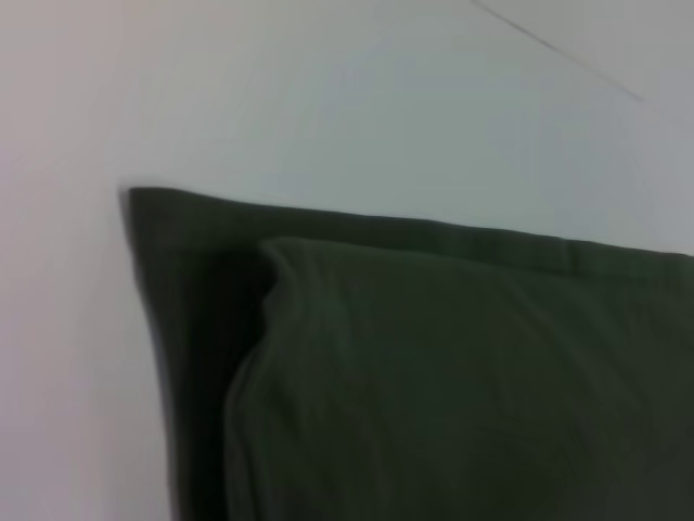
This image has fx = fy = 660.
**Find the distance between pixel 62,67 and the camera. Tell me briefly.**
8.5 inches from the camera.

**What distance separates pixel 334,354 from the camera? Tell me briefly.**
Close to 9.4 inches.

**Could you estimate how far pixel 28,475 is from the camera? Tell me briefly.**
Roughly 6.8 inches.

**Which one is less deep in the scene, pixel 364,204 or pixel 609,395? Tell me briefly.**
Pixel 364,204, I think.

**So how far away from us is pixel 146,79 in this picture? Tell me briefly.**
It's 9.2 inches away.

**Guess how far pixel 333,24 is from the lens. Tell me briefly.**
About 12.0 inches.

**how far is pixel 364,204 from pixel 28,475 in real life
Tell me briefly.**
6.3 inches

